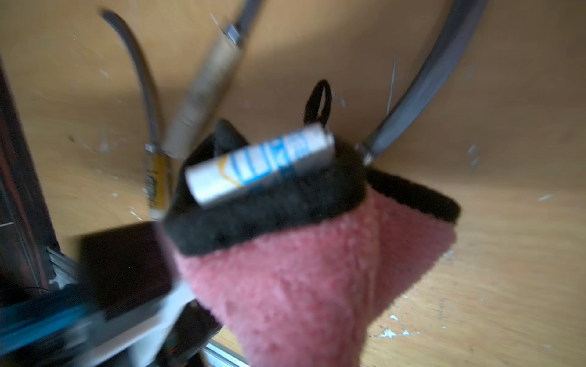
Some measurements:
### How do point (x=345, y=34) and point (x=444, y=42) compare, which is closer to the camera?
point (x=444, y=42)

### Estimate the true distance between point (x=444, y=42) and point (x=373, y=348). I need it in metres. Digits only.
0.226

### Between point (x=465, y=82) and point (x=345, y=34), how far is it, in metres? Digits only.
0.080

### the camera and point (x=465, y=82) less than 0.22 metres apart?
yes

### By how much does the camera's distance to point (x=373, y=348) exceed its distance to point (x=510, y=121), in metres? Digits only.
0.070

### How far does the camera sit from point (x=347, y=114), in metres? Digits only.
0.152

